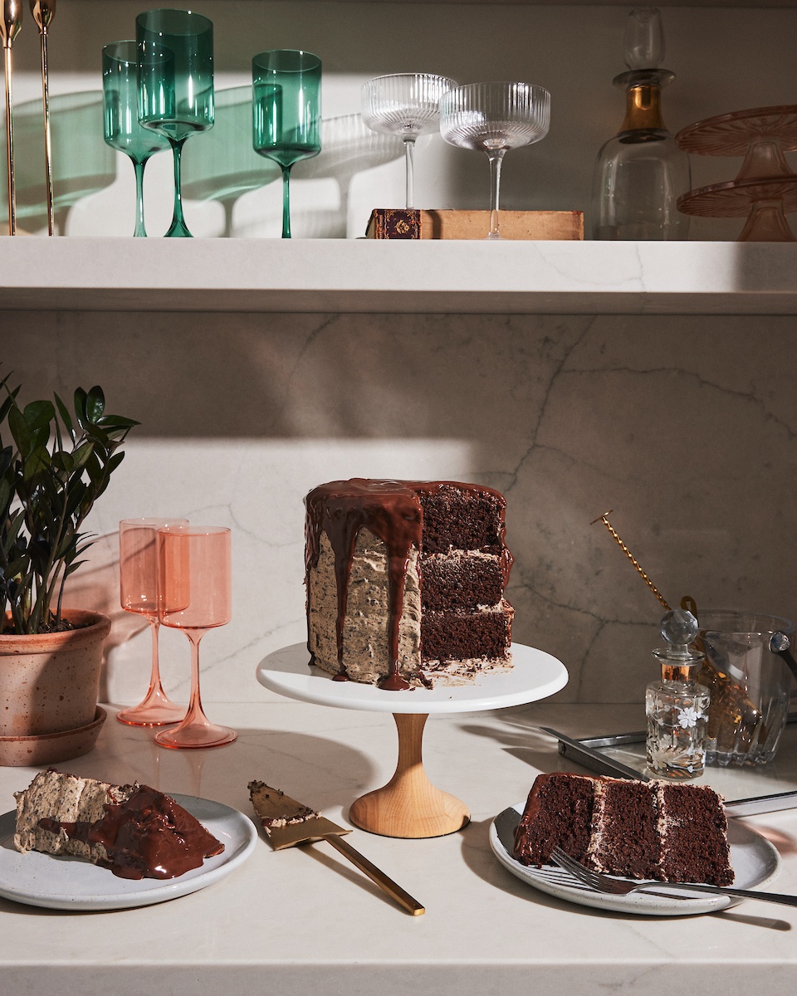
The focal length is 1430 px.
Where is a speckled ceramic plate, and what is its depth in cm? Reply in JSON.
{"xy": [569, 888], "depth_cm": 117.2}
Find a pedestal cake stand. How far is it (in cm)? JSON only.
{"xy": [412, 715], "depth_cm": 131.9}
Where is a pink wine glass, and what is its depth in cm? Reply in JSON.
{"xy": [194, 612], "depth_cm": 157.2}
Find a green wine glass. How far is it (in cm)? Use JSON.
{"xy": [175, 84], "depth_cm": 148.0}
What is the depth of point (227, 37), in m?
1.615
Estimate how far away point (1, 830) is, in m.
1.275
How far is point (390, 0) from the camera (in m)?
1.617
